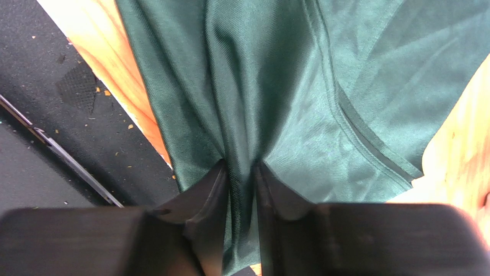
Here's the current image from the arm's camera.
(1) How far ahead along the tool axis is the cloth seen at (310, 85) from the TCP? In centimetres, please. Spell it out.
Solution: five centimetres
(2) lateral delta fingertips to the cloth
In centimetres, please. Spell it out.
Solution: five centimetres to the right
